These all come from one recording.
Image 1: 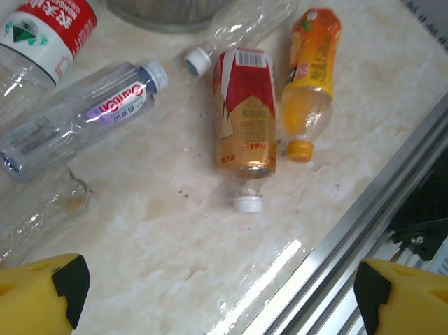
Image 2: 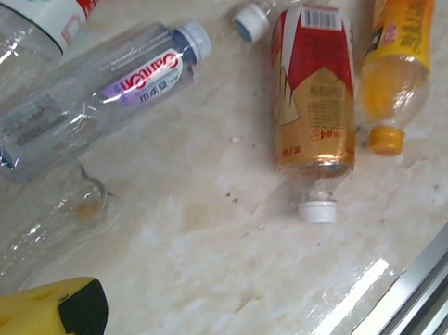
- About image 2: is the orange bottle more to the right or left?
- right
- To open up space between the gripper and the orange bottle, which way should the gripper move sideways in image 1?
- left
